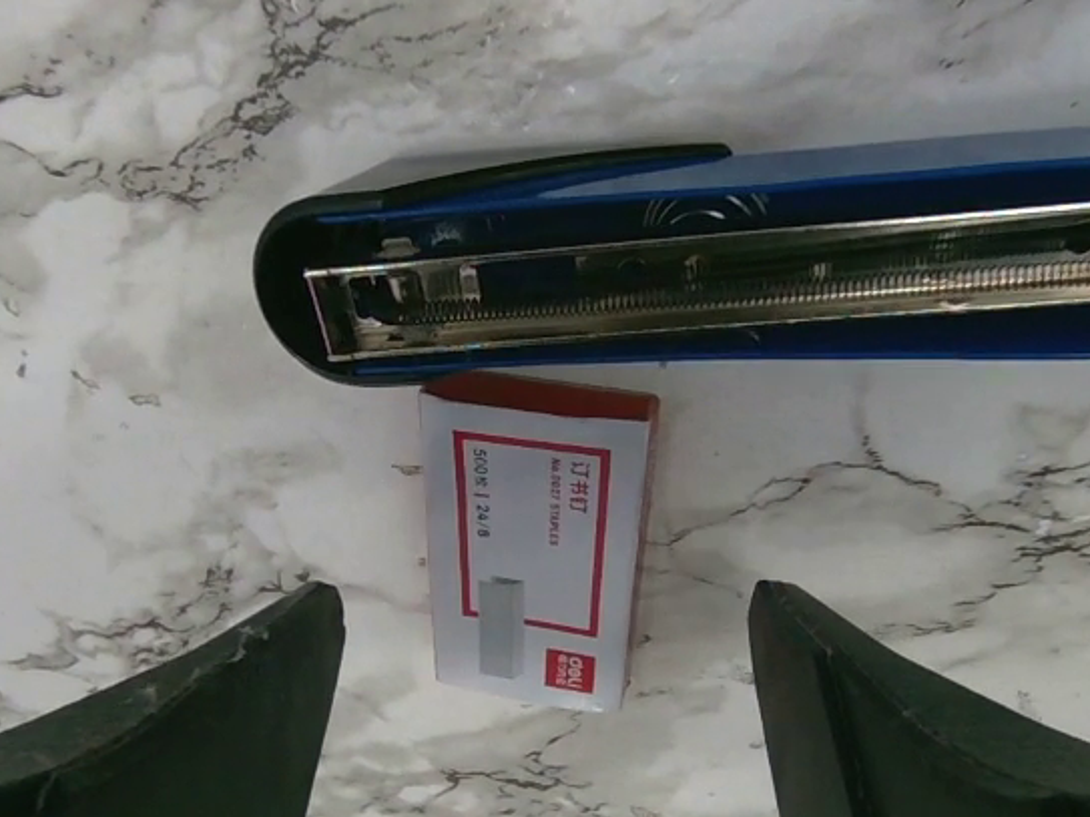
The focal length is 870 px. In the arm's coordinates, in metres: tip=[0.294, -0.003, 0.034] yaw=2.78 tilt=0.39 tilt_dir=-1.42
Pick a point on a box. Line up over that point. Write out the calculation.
Box: at (532, 442)
Spot straight below the gripper: (565, 561)
Offset right in the picture ≈ -0.005 m
Offset up in the picture ≈ 0.025 m
Picture right, in the arm's axes = (cos(yaw), sin(yaw)) = (cos(2.78), sin(2.78)) = (-0.935, 0.354)
Picture up, in the arm's axes = (-sin(yaw), cos(yaw)) = (-0.354, -0.935)
Move = offset right × picture right + offset up × picture up = -0.005 × (-0.935, 0.354) + 0.025 × (-0.354, -0.935) = (-0.004, -0.025) m
New position = tip + move = (0.294, -0.003) + (-0.004, -0.025) = (0.290, -0.028) m
Length of the move = √((-0.004)² + (-0.025)²) = 0.025 m
Lined up to begin with (within 0.02 m)? 0.025 ≥ 0.02, so no
